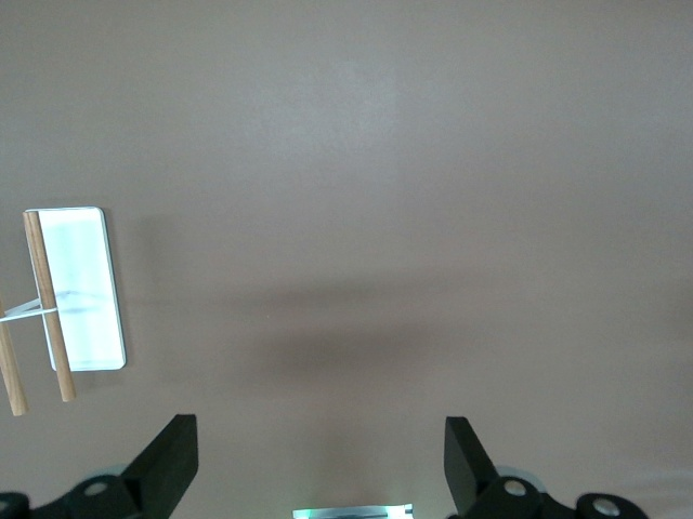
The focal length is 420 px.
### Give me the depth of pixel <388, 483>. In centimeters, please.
The depth is 67.0cm.

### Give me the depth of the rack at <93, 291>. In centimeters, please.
The depth is 60.0cm.

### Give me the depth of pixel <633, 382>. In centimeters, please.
The depth is 64.1cm.

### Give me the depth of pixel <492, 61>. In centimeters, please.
The depth is 55.1cm.

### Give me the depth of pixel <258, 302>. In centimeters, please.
The depth is 60.9cm.

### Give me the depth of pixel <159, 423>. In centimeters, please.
The depth is 64.5cm.

